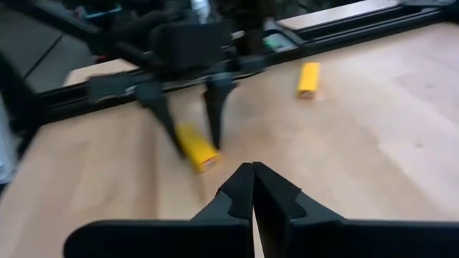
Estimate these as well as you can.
width of the block (mm):
27
